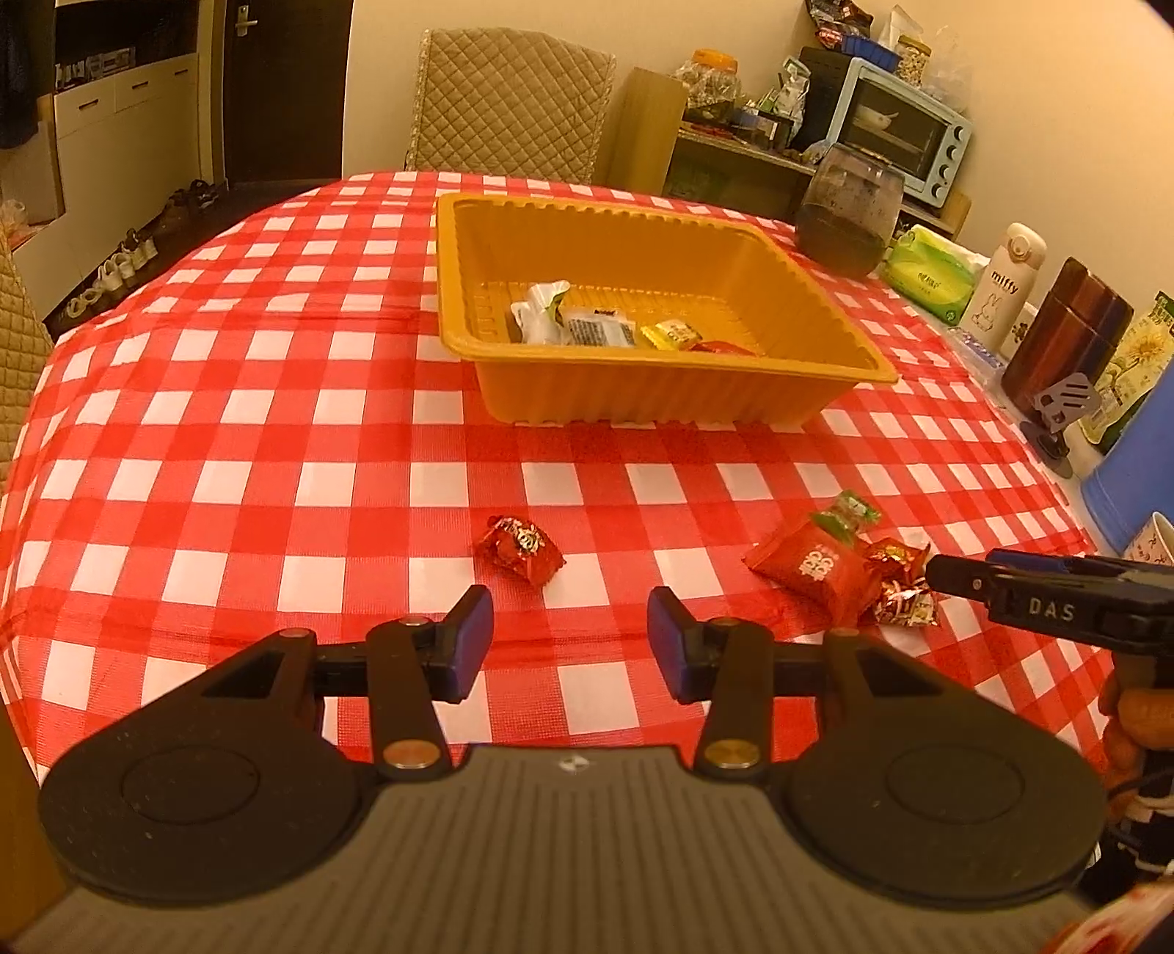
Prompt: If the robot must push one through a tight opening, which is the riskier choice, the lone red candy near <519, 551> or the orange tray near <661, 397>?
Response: The orange tray

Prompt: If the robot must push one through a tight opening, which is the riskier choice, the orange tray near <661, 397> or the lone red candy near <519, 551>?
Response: The orange tray

